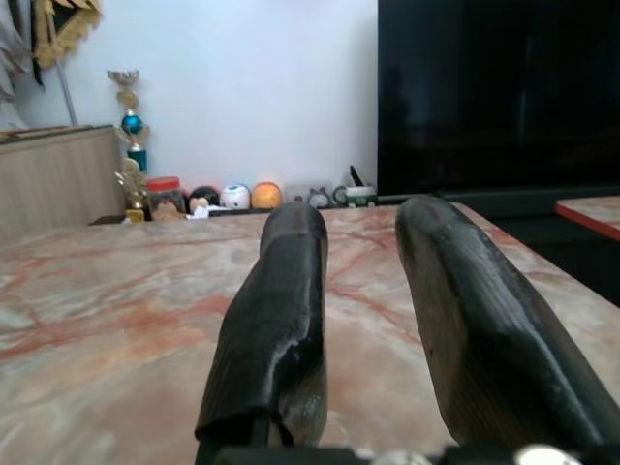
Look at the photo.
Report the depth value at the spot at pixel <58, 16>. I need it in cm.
Somewhere near 113.3 cm.
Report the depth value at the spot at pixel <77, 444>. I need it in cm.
Somewhere near 25.3 cm.
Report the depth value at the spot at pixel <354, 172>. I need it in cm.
Somewhere near 123.4 cm.
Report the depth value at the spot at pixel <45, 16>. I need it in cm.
Somewhere near 113.0 cm.
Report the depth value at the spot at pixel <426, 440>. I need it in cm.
Somewhere near 23.8 cm.
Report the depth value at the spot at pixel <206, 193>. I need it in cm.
Somewhere near 123.0 cm.
